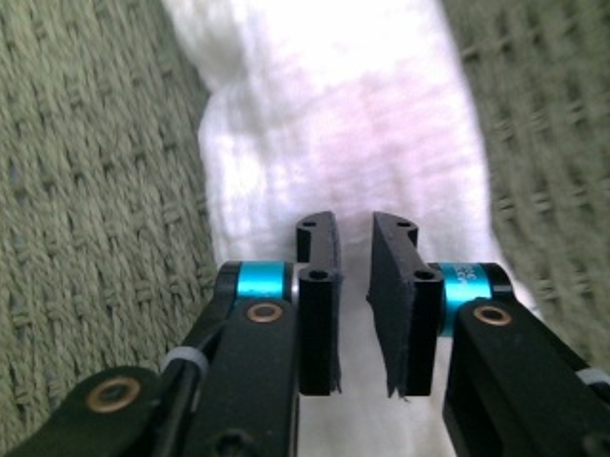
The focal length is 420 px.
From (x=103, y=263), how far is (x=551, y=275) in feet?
0.446

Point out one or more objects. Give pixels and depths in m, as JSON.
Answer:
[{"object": "cloth", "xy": [338, 122], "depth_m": 0.122}]

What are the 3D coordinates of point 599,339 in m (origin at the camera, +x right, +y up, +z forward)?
(0.085, -0.032, 0.116)

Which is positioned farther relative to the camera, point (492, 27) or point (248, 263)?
point (492, 27)

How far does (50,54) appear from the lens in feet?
0.436

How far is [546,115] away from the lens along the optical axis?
0.118m

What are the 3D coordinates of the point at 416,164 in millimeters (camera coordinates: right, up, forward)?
(33, 19, 121)

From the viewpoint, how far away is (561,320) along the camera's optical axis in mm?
117

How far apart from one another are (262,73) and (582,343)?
0.123 metres

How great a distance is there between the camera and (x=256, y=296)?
0.079 metres

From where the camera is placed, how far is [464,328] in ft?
0.220

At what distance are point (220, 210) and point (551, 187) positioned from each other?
9.8 centimetres

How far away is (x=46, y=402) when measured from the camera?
0.436 ft

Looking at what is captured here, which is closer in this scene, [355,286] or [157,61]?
[355,286]

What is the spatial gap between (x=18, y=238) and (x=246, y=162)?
0.263 ft

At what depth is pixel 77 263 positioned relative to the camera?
13.2 cm

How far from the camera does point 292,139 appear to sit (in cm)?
12.3
